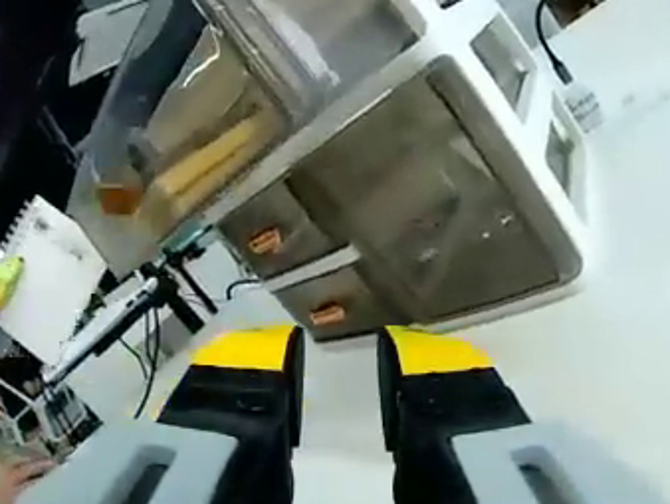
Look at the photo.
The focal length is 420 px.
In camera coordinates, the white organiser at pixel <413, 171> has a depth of 0.198 m.
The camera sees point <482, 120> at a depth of 0.165 m.
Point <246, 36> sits 0.095 m from the camera.
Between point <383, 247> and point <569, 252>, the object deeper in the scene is point <383, 247>.
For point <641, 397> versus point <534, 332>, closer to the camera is point <641, 397>.
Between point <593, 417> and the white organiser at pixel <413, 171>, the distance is 0.140 m.
